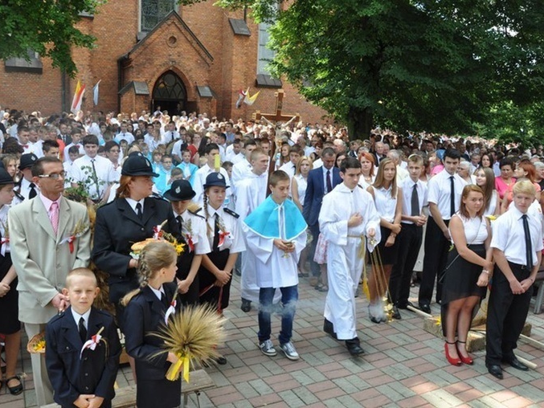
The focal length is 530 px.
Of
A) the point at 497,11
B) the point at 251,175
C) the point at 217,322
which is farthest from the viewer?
the point at 497,11

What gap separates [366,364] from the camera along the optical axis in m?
5.96

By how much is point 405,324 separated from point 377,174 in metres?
2.08

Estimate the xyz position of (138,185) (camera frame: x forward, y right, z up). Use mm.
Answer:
(4432, -1124, 152)

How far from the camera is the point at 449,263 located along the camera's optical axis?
6221 millimetres

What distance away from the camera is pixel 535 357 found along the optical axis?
6.39 metres

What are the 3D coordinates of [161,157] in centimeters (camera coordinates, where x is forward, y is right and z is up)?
(1028, -217, 92)

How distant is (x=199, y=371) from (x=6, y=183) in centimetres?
244

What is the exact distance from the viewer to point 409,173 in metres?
8.05

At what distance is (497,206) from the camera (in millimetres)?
7775

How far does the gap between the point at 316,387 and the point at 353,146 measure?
27.0ft

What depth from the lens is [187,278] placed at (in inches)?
208

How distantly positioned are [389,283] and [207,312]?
423cm

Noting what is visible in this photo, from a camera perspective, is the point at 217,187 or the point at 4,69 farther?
the point at 4,69

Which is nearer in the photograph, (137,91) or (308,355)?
(308,355)

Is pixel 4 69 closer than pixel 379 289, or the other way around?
pixel 379 289

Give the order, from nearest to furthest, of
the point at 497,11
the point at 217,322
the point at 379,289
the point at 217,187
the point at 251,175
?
1. the point at 217,322
2. the point at 217,187
3. the point at 379,289
4. the point at 251,175
5. the point at 497,11

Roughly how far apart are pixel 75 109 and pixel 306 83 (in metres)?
8.57

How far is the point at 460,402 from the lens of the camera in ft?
17.1

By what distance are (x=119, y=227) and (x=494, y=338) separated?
13.9 feet

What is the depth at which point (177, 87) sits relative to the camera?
93.8ft

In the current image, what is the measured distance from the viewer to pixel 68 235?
450cm

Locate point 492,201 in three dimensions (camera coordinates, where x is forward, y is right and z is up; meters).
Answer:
(7.42, 3.09, 0.03)
